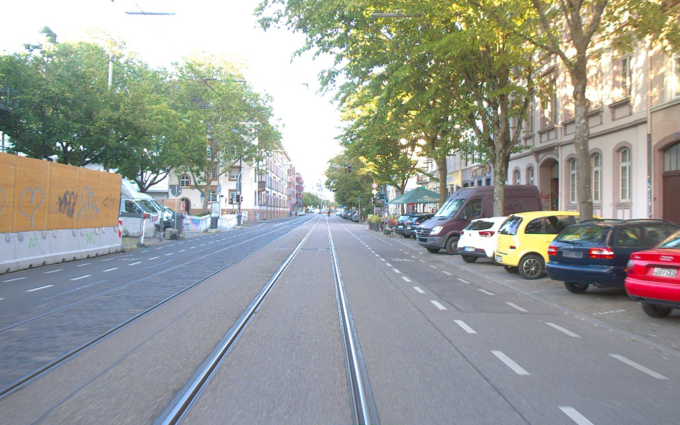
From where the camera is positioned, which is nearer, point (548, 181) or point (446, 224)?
point (446, 224)

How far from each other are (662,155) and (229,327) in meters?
16.6

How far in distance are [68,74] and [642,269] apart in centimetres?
2756

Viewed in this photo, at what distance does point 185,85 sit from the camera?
225 ft

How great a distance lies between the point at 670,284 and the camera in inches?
321

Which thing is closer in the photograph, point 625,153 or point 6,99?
point 625,153

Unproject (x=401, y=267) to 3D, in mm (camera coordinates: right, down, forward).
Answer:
(1837, 1555, 17300)

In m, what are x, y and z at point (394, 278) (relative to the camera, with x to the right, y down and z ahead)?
(1.31, 1.51, 13.98)

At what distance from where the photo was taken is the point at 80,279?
45.5ft

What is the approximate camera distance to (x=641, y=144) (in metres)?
19.8

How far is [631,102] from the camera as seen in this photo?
2055 cm

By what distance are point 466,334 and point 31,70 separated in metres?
29.5

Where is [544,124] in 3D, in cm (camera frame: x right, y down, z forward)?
(1028, -421, 2926)

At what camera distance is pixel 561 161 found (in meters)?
26.2

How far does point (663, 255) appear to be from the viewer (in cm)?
833

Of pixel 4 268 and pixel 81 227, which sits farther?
pixel 81 227

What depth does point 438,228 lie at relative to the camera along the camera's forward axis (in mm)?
22583

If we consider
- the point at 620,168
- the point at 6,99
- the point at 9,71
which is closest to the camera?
the point at 620,168

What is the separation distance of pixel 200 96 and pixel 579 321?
224ft

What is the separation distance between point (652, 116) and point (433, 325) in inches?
593

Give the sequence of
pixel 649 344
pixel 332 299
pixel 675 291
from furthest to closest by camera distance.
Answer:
pixel 332 299, pixel 675 291, pixel 649 344

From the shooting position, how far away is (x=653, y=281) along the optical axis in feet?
27.5

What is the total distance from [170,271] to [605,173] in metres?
16.7
